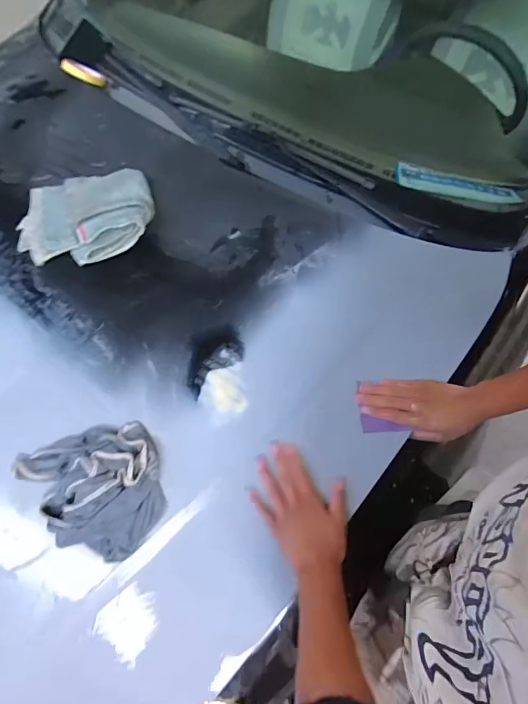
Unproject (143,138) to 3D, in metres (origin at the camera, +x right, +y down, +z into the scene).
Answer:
(-0.254, -0.450, 0.884)

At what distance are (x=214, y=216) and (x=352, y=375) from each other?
1.429 ft

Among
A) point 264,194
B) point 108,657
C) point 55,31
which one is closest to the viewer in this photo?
point 108,657

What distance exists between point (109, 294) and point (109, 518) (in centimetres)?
35.6

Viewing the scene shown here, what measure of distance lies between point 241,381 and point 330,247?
30.0 cm

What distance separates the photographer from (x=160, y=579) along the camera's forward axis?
1.951ft

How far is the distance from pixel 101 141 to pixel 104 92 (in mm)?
228

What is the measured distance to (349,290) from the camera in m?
0.750

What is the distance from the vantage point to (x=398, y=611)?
48.9 cm

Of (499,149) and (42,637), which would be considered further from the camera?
(499,149)

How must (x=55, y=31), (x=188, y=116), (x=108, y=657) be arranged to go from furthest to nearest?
(x=55, y=31) > (x=188, y=116) > (x=108, y=657)

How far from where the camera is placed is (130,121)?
3.046 feet

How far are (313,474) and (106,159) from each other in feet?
2.466

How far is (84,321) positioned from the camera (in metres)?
0.691

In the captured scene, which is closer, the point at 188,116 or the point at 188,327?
the point at 188,327

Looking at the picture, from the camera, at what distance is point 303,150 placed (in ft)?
2.909

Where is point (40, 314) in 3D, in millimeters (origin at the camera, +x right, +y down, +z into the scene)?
(-372, -62, 698)

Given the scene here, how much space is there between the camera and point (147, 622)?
573 mm

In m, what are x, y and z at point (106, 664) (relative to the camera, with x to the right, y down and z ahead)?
(-0.205, 0.408, 0.546)

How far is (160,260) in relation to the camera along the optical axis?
0.738m

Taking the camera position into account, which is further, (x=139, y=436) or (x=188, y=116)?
(x=188, y=116)

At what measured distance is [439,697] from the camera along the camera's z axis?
0.280 metres

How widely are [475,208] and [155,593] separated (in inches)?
34.76
